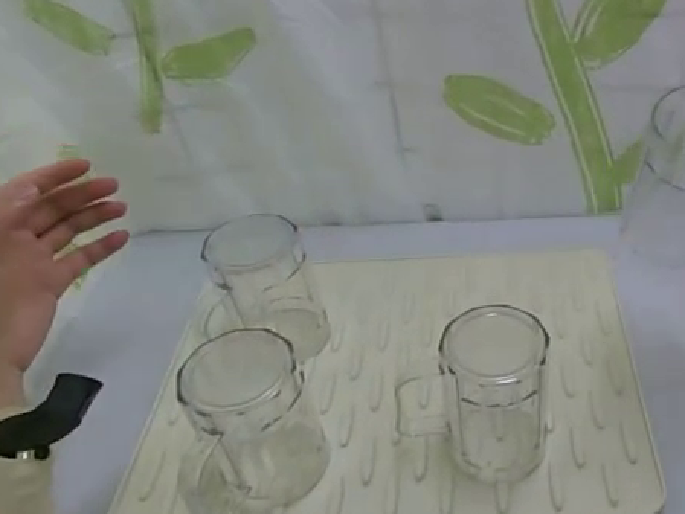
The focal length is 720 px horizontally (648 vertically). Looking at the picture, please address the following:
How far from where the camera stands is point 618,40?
59.4cm

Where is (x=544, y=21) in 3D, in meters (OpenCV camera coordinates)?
(0.172, -0.228, 0.592)

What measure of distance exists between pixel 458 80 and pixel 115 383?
438mm

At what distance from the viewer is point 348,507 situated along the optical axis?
570 millimetres

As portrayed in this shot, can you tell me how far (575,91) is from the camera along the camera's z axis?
638 millimetres

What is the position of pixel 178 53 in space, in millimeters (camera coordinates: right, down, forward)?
(-139, -198, 662)

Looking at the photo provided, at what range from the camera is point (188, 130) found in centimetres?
72.3

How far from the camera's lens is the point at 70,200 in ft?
2.001

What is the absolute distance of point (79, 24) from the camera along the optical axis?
0.644m

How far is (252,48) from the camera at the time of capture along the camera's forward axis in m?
0.656

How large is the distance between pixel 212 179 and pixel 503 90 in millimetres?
311

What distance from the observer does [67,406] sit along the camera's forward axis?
1.684ft

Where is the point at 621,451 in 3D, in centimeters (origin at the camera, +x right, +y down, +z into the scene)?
(21.3, 16.7, 55.0)

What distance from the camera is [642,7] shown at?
567 mm
